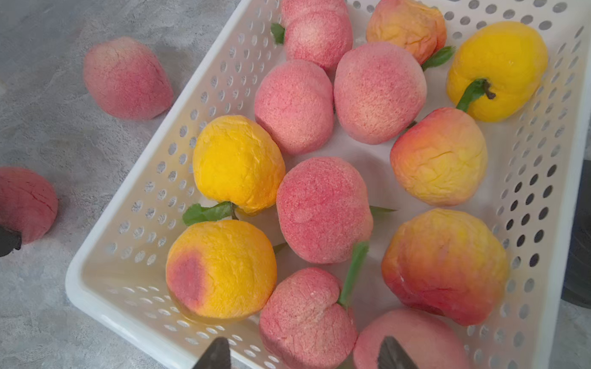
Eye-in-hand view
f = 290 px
### Farther one, the spot at x=272, y=201 or the spot at x=496, y=353?
spot at x=272, y=201

### Verify: the spot at x=471, y=223 has smaller depth from the camera than the spot at x=539, y=55.
yes

### Is the separation between the spot at x=159, y=22 and the camera under 600 mm?
yes

### How far into the scene is the spot at x=196, y=153, counting from the camera (millimetres)? A rough figure will do. Just the number.
217

### What's the distance to the spot at x=269, y=254 from the camera position (millimetres)? A rough figure will do. Just the number.
199

